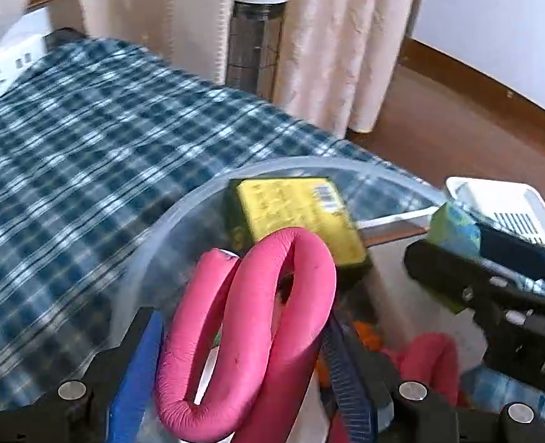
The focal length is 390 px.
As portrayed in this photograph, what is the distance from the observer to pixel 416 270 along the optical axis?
0.160 metres

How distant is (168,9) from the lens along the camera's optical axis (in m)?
0.449

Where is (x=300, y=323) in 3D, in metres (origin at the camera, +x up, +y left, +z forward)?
(-0.029, -0.008, 0.107)

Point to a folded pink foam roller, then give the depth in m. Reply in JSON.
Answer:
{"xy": [245, 341], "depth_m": 0.103}

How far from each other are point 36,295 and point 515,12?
2.495 metres

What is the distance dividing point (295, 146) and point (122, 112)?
15.4 cm

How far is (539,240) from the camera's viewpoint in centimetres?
46.3

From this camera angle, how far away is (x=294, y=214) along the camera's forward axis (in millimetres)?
202

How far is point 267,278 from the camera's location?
11.8 centimetres

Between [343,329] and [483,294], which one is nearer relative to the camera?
[343,329]

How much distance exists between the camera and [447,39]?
2.054m

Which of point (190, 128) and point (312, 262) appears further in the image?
point (190, 128)

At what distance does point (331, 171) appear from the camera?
24.2cm

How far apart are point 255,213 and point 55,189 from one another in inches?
6.13

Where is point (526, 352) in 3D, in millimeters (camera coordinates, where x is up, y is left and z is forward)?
(-41, -81, 97)

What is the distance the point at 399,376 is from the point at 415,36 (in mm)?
2583

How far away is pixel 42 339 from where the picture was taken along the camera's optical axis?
0.174m

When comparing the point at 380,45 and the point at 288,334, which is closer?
the point at 288,334
